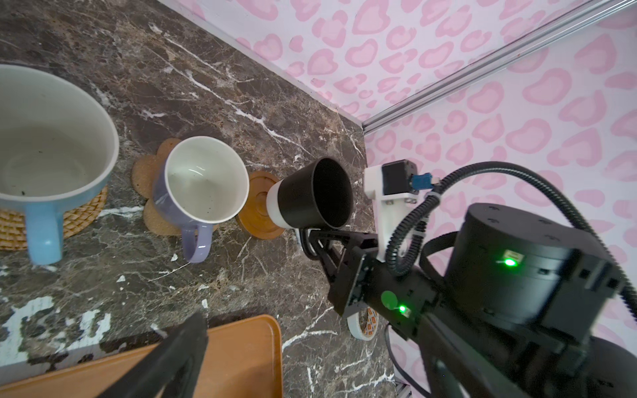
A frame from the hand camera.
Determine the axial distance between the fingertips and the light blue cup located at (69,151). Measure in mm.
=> About 168 millimetres
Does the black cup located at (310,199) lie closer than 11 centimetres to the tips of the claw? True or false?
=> False
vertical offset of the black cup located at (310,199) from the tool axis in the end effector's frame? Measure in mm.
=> Down 30 millimetres
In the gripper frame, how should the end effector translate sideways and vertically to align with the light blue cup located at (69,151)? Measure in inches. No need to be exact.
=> Left 10 inches, up 1 inch
